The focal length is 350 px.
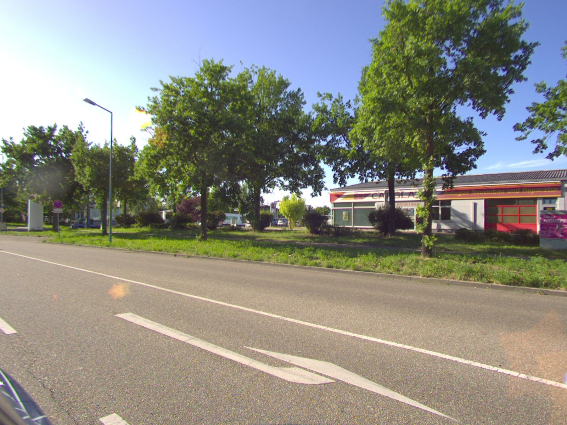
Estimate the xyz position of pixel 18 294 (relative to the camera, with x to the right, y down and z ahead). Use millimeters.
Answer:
(-5314, 1605, 7210)

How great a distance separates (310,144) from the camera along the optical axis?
2792cm

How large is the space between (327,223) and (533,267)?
17402 mm

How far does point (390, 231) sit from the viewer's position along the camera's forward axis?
21.3 meters

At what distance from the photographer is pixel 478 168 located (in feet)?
61.5

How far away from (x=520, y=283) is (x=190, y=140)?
46.8 ft

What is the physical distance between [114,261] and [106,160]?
15.4m

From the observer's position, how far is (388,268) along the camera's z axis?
10884mm

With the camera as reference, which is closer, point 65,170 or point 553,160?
point 553,160

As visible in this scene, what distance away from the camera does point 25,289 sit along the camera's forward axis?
7.69 m

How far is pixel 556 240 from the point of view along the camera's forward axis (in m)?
14.9

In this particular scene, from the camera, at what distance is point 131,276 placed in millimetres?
10122

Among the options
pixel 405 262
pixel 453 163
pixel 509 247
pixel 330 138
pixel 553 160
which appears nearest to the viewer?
pixel 405 262

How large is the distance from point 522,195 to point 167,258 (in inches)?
1007

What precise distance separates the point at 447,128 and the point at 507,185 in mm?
20379

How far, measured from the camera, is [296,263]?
12661 millimetres

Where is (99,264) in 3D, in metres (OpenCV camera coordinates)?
(-6.62, 1.84, 12.90)

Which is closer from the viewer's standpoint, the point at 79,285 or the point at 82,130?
the point at 79,285

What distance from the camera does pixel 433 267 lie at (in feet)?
33.3

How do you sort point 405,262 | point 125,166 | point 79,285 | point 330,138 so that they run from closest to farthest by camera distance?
point 79,285 → point 405,262 → point 330,138 → point 125,166

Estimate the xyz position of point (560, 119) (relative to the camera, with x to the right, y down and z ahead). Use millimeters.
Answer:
(12527, -4088, 15695)

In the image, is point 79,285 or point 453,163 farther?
point 453,163

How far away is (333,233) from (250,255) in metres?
11.2
